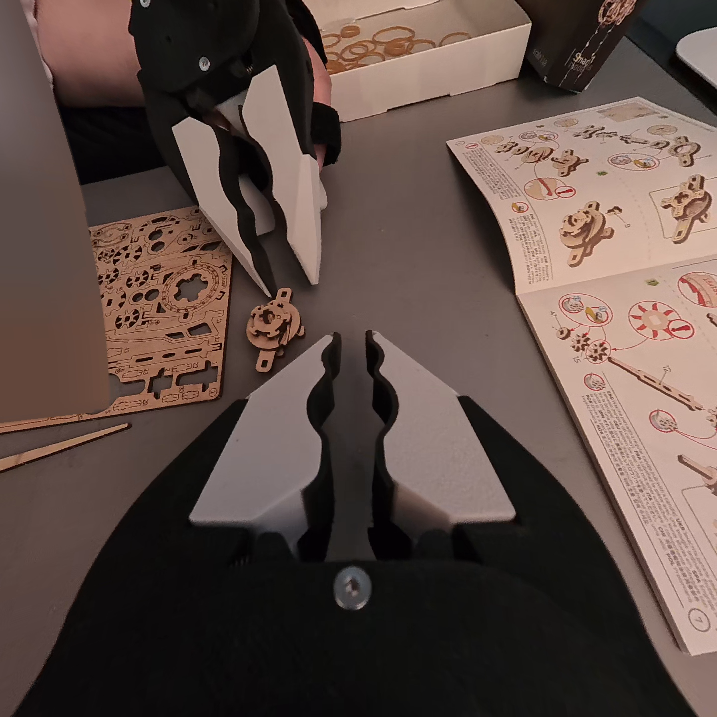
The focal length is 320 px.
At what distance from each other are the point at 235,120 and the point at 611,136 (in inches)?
9.13

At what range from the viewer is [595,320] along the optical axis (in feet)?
0.54

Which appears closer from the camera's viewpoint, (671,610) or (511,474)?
(511,474)

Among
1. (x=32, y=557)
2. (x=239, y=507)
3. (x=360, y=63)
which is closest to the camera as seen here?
(x=239, y=507)

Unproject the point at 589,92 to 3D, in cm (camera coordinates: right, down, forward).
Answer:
(17.5, -20.2, 24.9)

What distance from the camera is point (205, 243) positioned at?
0.23 meters

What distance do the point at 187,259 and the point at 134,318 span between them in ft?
0.17

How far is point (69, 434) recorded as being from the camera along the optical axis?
0.18m

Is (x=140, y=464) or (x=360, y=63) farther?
(x=360, y=63)

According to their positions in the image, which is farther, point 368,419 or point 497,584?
point 368,419

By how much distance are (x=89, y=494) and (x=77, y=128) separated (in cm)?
32.1

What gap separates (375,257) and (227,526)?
0.18 m

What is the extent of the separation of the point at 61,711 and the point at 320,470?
0.05 m

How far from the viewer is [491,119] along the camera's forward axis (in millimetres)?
252

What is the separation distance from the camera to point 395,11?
35.5 centimetres

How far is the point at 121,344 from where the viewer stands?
0.653ft

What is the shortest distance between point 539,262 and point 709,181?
9.7 centimetres

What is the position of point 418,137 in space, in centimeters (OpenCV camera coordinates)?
(4.6, -17.2, 25.5)

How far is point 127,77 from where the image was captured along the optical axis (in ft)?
0.83

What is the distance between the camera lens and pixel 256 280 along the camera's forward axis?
0.19m

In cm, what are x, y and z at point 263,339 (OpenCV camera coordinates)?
(-5.2, -1.0, 17.4)

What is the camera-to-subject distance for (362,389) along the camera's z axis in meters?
0.17

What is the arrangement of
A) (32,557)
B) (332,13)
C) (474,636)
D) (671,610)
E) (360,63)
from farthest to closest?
(332,13)
(360,63)
(32,557)
(671,610)
(474,636)
